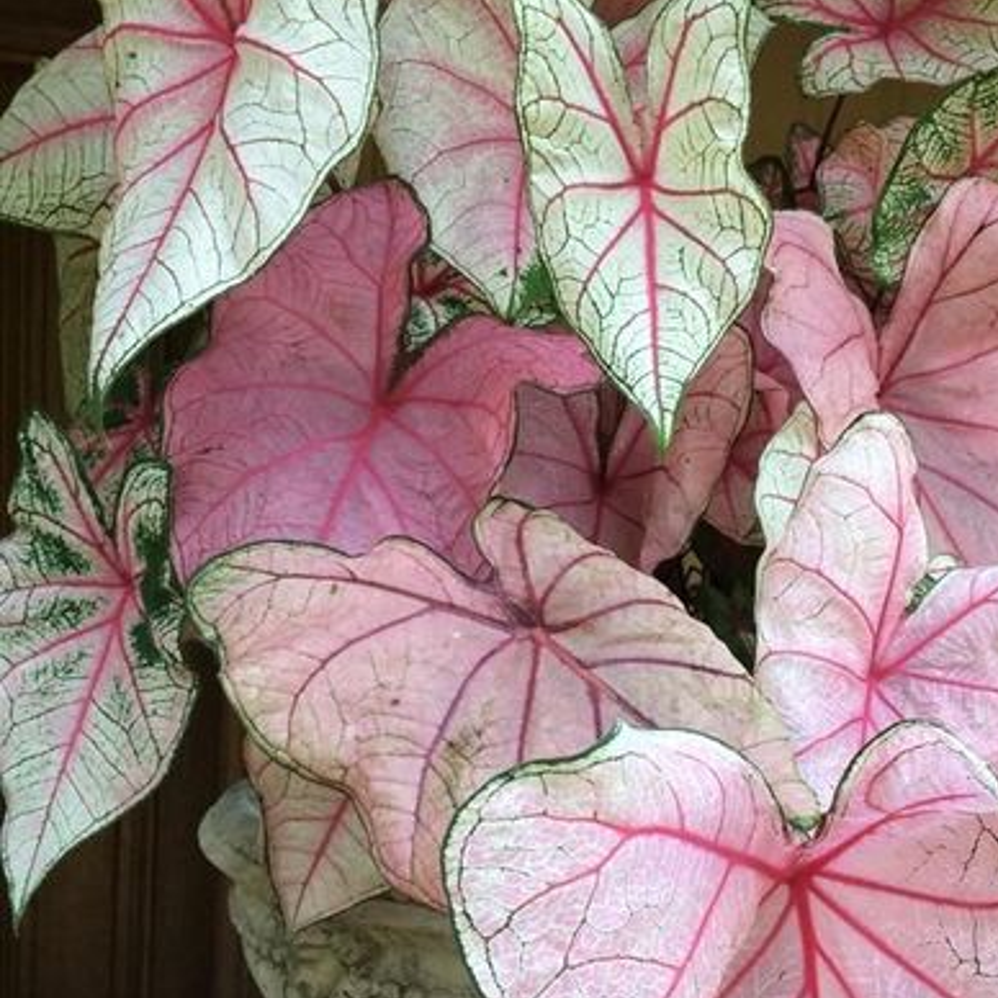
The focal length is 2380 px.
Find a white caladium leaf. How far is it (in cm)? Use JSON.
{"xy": [459, 670], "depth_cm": 122.8}
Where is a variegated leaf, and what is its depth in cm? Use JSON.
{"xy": [479, 68], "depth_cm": 132.1}
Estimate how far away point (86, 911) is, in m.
4.128
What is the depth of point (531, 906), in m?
1.041
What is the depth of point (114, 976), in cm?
417.8
